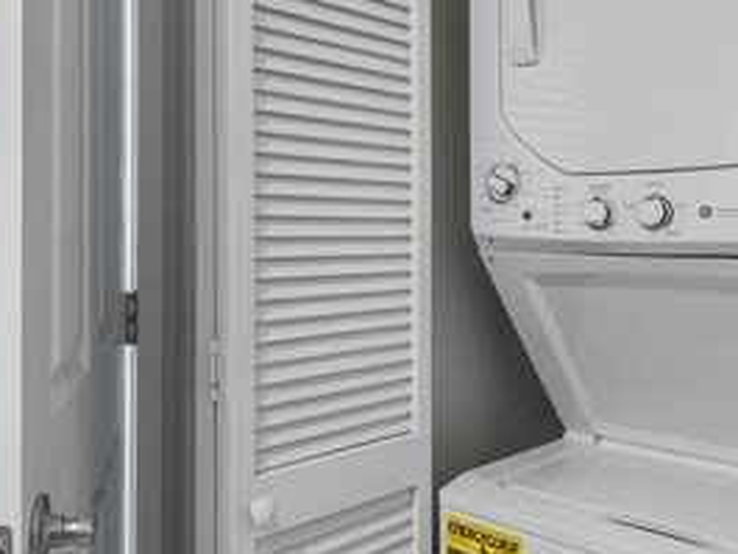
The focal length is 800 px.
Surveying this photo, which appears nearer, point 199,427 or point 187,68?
point 199,427

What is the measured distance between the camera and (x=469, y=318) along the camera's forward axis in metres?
1.62

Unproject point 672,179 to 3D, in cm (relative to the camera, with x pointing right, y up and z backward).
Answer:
(42, 14, -118)

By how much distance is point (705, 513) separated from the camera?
49.8 inches

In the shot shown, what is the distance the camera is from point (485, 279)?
1.68m

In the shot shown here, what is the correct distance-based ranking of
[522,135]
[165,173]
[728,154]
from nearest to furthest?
1. [728,154]
2. [522,135]
3. [165,173]

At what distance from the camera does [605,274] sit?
133 centimetres

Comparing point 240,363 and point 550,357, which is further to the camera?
point 550,357

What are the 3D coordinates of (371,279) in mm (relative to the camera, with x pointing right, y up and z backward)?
(-2, -2, -1357)

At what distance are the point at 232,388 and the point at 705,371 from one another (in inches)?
29.7

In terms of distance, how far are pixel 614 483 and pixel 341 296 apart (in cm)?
54

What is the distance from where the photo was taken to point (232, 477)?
3.76 ft

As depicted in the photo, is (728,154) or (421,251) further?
(421,251)

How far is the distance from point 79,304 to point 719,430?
105 cm

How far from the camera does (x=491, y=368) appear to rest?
1.70 metres

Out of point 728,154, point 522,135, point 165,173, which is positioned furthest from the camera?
point 165,173

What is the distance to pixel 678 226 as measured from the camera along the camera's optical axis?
46.1 inches

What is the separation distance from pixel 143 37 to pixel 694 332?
1116 millimetres

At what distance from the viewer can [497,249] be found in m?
1.42

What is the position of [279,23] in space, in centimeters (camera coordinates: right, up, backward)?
(-14, 39, -118)

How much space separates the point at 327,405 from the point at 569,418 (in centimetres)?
56

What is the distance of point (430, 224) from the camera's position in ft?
4.75

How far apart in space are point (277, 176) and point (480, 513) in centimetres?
62
